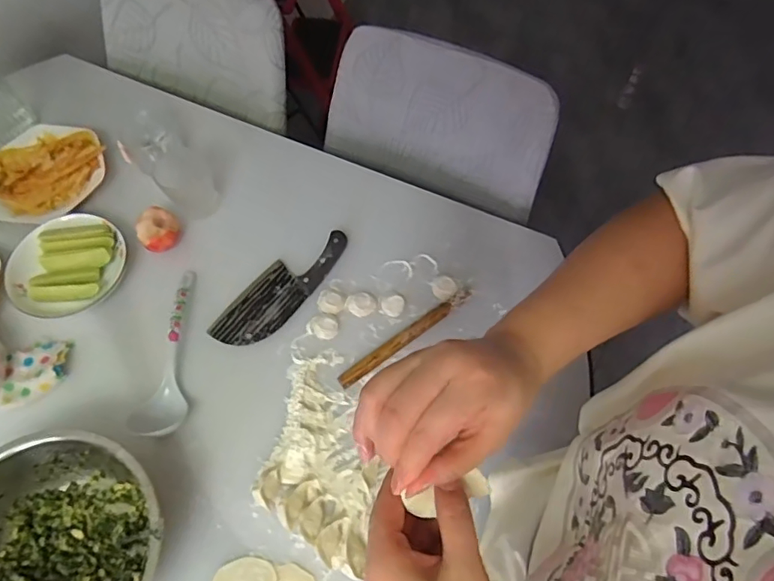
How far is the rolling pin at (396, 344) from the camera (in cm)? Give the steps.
Edge pixels: (340, 383), (470, 290)
Actual span parallel to the image plane: about 23.0 cm
Span in the image = sqrt((470 - 340)^2 + (383 - 290)^2) = 160 px
Focal length: about 520 px
Depth = focal length * actual span / span in the image = 520 * 23.0 / 160 = 74.8 cm
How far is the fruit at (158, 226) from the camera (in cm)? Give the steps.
Edge pixels: (158, 206), (158, 252)
Actual span parallel to the image plane: about 7.4 cm
Span in the image = 252 - 206 = 46 px
Depth = focal length * actual span / span in the image = 520 * 7.4 / 46 = 83.7 cm
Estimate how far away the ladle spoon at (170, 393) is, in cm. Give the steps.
Edge pixels: (196, 274), (135, 434)
Actual span parallel to the image plane: about 24.3 cm
Span in the image = sqrt((196 - 135)^2 + (434 - 274)^2) = 171 px
Depth = focal length * actual span / span in the image = 520 * 24.3 / 171 = 73.9 cm
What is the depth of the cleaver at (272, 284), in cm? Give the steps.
Edge pixels: (226, 344), (341, 230)
Actual span parallel to the image plane: about 24.4 cm
Span in the image = sqrt((341 - 226)^2 + (344 - 230)^2) = 162 px
Depth = focal length * actual span / span in the image = 520 * 24.4 / 162 = 78.3 cm
